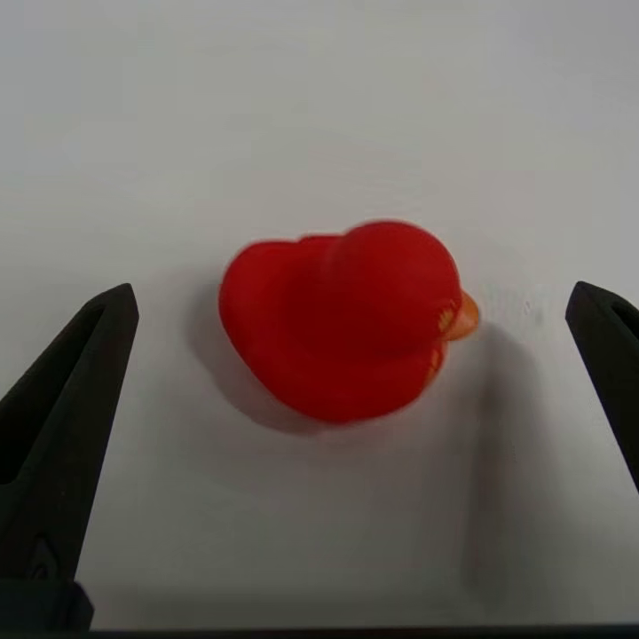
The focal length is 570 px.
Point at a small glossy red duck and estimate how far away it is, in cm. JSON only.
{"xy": [345, 307], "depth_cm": 11.0}
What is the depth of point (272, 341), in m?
0.12
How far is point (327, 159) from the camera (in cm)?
17.3
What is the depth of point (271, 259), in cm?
12.7
